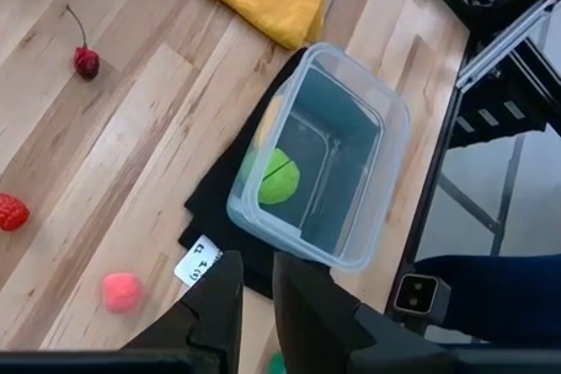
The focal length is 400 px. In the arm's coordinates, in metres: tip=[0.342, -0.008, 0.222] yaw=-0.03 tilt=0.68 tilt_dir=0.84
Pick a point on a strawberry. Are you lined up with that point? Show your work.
Strawberry: pixel (7, 209)
Spot straight below the gripper: (104, 267)
Offset right in the picture ~ -0.070 m
Offset up in the picture ~ 0.040 m
Picture right, in the arm's axes = (cos(yaw), sin(yaw)) = (cos(-0.03), sin(-0.03)) = (1.000, -0.030)
Picture up, in the arm's axes = (-sin(yaw), cos(yaw)) = (0.030, 1.000)
Move = offset right * picture right + offset up * picture up = -0.070 * (1.000, -0.030) + 0.040 * (0.030, 1.000) = (-0.069, 0.042) m
Goal = tip + move = (0.342, -0.008) + (-0.069, 0.042) = (0.273, 0.034) m
Distance to move = sqrt((-0.069)**2 + 0.042**2) = 0.081 m
Lined up (within 0.02 m)? 0.081 >= 0.02, so no
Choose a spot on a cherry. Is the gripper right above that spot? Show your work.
Cherry: pixel (85, 62)
Spot straight below the gripper: (104, 267)
Offset right in the picture ~ -0.025 m
Offset up in the picture ~ 0.161 m
Picture right, in the arm's axes = (cos(yaw), sin(yaw)) = (cos(-0.03), sin(-0.03)) = (1.000, -0.030)
Picture up, in the arm's axes = (-sin(yaw), cos(yaw)) = (0.030, 1.000)
Move = offset right * picture right + offset up * picture up = -0.025 * (1.000, -0.030) + 0.161 * (0.030, 1.000) = (-0.020, 0.162) m
Goal = tip + move = (0.342, -0.008) + (-0.020, 0.162) = (0.322, 0.154) m
Distance to move = sqrt((-0.020)**2 + 0.162**2) = 0.163 m
Lined up (within 0.02 m)? 0.163 >= 0.02, so no
